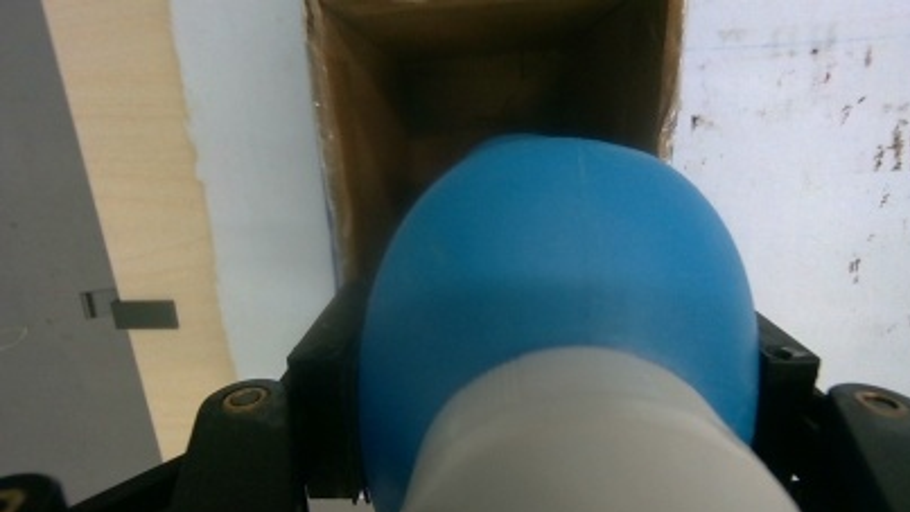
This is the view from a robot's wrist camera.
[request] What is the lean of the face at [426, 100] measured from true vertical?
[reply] ~87°
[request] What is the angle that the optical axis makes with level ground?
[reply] ~75°
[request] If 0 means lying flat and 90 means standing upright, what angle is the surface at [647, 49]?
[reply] ~88°
